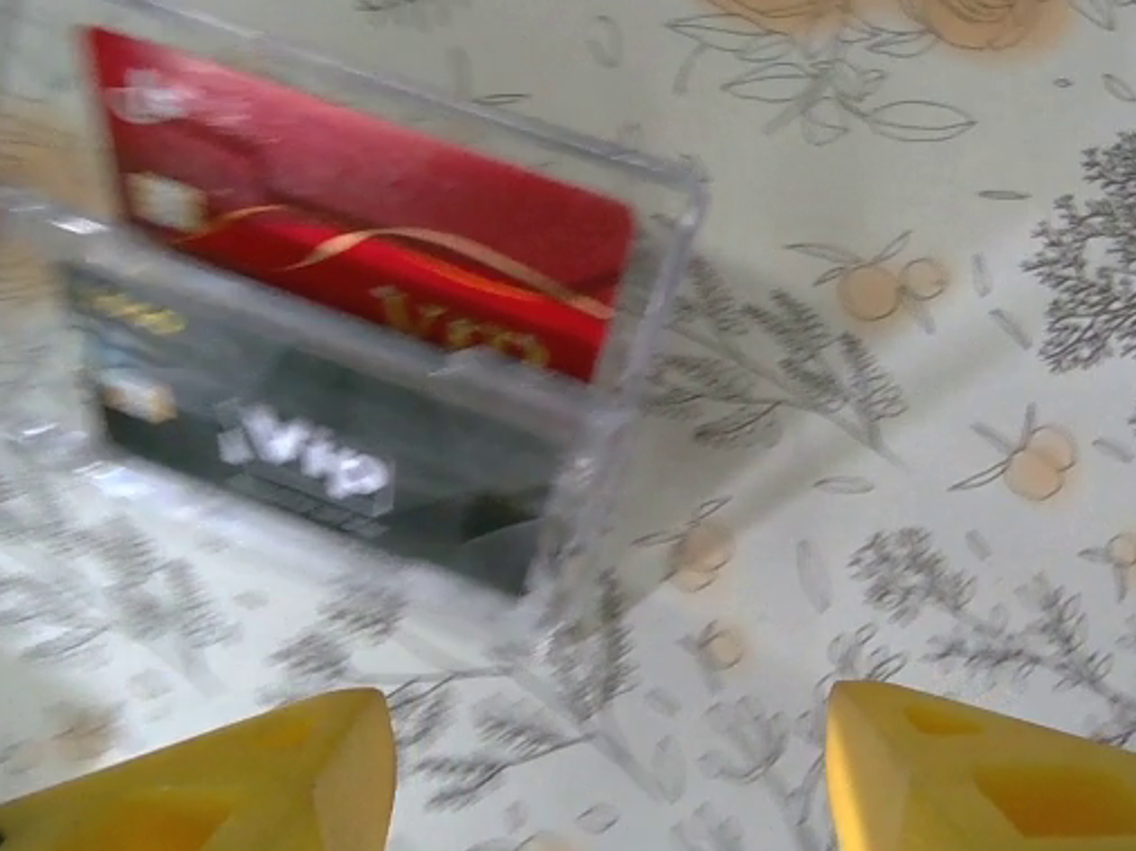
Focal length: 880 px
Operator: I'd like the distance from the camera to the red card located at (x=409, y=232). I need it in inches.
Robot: Somewhere near 5.1 inches.
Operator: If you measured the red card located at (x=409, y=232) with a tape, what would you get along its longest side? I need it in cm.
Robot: It measures roughly 8.2 centimetres.
